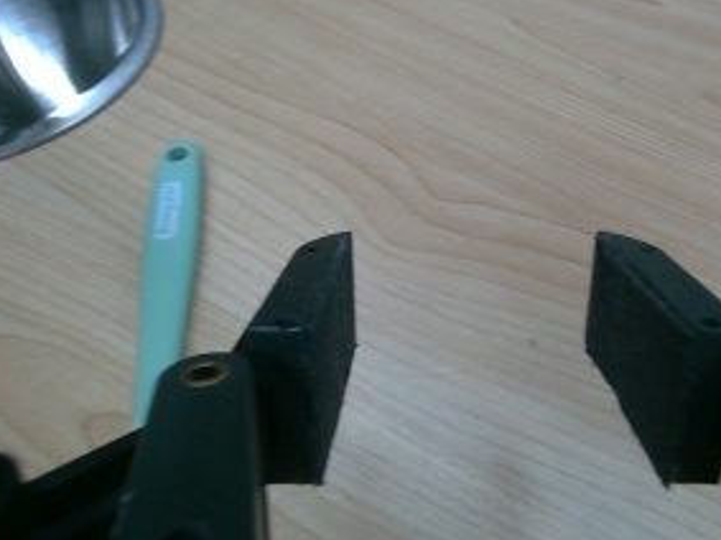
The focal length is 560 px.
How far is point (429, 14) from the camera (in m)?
0.26
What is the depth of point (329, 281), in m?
0.08
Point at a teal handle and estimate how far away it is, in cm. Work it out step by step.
Location: (171, 235)
Endpoints: (140, 282), (191, 288)
Apparent size = √((191 − 140)² + (288 − 282)²) = 51 px
Actual size ≈ 1.6 cm
Depth = focal length × actual size / apparent size = 560 × 1.6 / 51 = 17.6 cm
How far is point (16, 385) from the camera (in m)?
0.16
